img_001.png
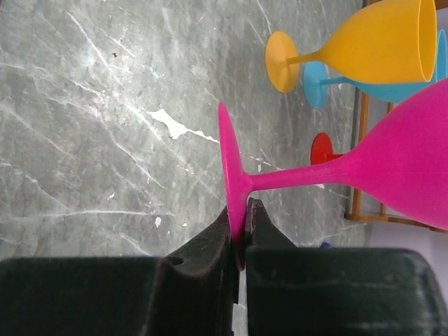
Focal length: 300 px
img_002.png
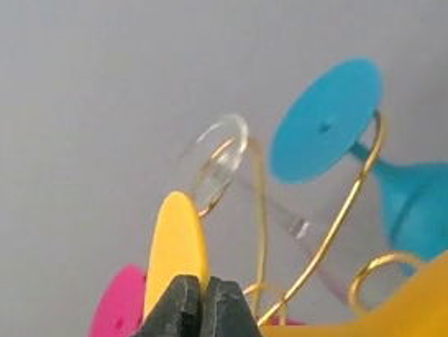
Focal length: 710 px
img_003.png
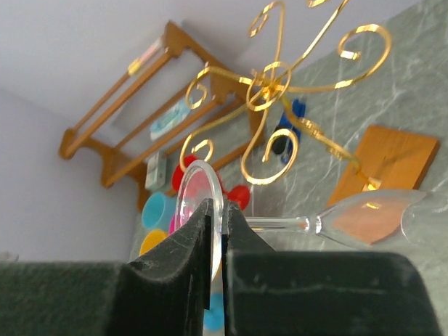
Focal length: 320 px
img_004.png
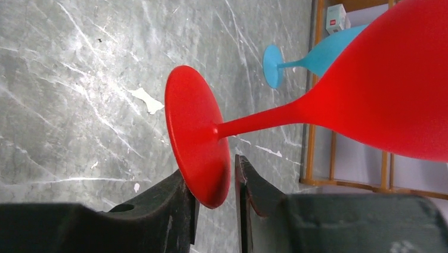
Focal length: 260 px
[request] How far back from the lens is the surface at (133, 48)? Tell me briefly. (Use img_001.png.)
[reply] About 238 millimeters from the camera.
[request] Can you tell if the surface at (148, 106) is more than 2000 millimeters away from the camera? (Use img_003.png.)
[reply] no
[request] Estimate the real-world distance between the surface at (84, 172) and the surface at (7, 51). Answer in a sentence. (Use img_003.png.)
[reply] My estimate is 386 millimeters.
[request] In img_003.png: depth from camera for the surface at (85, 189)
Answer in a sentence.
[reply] I'd estimate 995 millimeters.
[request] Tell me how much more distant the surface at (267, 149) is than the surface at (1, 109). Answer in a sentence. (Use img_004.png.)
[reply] That's about 277 millimeters.
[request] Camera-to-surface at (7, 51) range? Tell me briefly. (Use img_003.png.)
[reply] Close to 800 millimeters.
